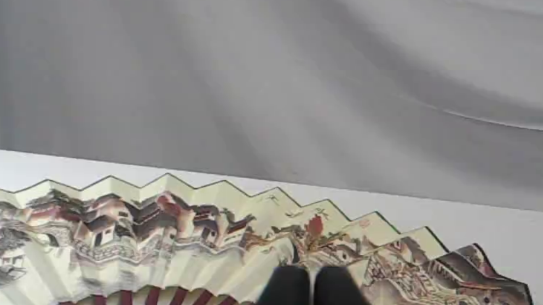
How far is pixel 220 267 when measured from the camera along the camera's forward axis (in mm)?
520

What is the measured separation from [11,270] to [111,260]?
0.070 meters

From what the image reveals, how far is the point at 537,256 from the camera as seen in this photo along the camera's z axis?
59.8 centimetres

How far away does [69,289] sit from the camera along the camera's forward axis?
1.542 ft

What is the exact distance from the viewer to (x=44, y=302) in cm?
45.3

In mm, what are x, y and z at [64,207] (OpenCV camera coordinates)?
(-180, 48, 574)

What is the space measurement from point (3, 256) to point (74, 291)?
0.072 metres

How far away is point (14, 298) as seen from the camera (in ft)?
1.493

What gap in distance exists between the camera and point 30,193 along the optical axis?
1.953ft

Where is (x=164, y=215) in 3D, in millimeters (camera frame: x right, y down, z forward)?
(-94, 56, 579)

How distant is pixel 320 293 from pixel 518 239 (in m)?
0.576

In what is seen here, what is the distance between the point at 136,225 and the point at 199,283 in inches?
3.70

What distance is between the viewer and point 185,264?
1.697 ft

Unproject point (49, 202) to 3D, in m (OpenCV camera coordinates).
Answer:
(-0.195, 0.044, 0.583)

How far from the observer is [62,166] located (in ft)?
2.189

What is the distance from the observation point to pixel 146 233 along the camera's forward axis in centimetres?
54.9
